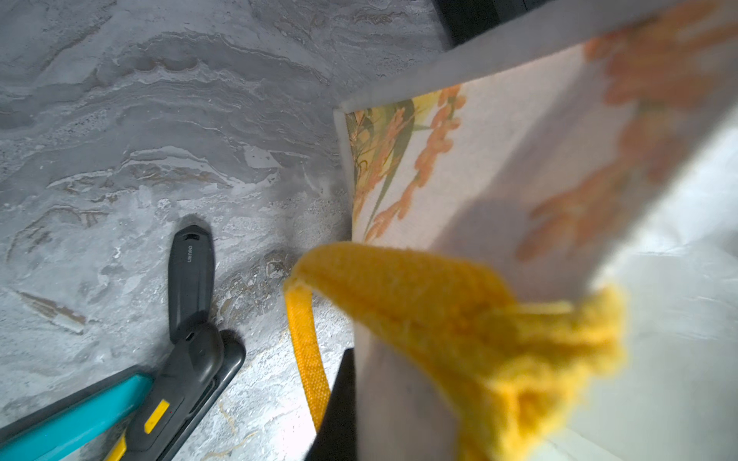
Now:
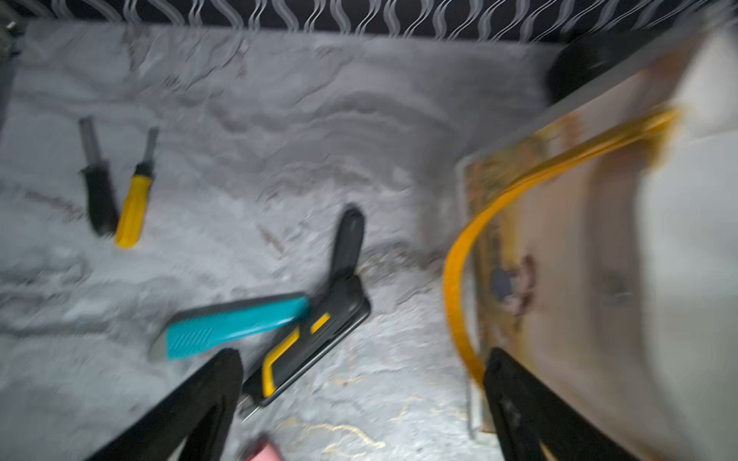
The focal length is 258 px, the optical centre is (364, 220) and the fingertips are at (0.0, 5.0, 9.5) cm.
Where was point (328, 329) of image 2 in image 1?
[174, 417]
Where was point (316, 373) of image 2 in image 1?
[185, 458]
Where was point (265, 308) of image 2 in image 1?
[71, 416]
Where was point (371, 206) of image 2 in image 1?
[220, 213]
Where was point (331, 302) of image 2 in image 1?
[167, 382]
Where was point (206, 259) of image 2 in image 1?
out of view
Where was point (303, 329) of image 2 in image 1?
[132, 434]
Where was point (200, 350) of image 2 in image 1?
out of view
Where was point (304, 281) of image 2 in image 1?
[136, 350]
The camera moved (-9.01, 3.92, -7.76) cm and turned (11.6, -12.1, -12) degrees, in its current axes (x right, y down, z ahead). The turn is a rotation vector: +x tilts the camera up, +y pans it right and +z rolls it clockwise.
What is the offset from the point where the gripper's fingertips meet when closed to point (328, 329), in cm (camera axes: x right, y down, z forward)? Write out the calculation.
In image 1: (174, 417)
Lens distortion: small
Corrected for the turn = (174, 417) rotated by (-11.6, 12.1, 12) degrees = (184, 433)
Disparity in x = 184 - 328 = -144 px
Pixels from centre = 184 - 364 = -180 px
Depth = (focal length * move right - pixels from centre * move ahead) / disparity = (258 * (-9.01) - (-180) * (-7.76)) / (-144) = (-2324.58 - 1396.8) / (-144) = -3721.38 / (-144) = 25.8 cm
Right of the camera: about -3.6 cm
Down from the camera: about 10.2 cm
From the fingertips = (right, down, depth) - fingertips = (-3.6, 10.2, 25.8) - (0.0, 5.0, 9.5) = (-3.6, 5.2, 16.3) cm
Would closing now pinch that exact spot? no
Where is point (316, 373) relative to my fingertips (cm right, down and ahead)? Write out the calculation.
In image 1: (185, 458)
Lens distortion: small
Corrected for the turn = (185, 458) rotated by (-11.6, 12.1, 12) degrees = (178, 484)
Disparity in x = 178 - 316 = -138 px
Pixels from centre = 178 - 364 = -186 px
Depth = (focal length * move right - pixels from centre * move ahead) / disparity = (258 * (-9.01) - (-186) * (-7.76)) / (-138) = (-2324.58 - 1443.36) / (-138) = -3767.94 / (-138) = 27.3 cm
Right of the camera: about -5.1 cm
Down from the camera: about 15.3 cm
From the fingertips = (right, down, depth) - fingertips = (-5.1, 15.3, 27.3) - (0.0, 5.0, 9.5) = (-5.1, 10.3, 17.8) cm
Would closing now pinch that exact spot? no
